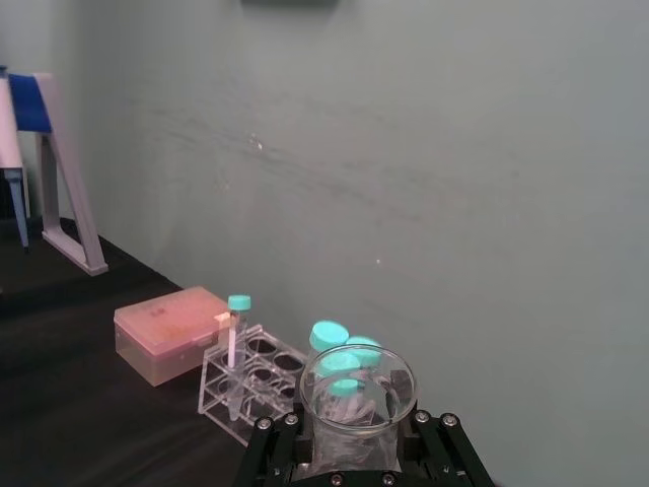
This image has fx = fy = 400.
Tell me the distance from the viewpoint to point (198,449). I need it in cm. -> 36.7 cm.
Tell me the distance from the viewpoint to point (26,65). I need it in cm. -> 141.9 cm.
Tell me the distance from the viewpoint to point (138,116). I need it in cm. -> 107.8 cm.
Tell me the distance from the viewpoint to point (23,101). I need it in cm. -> 49.6 cm.
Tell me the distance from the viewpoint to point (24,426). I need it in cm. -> 34.5 cm.
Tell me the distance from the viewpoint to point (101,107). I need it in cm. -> 117.6 cm.
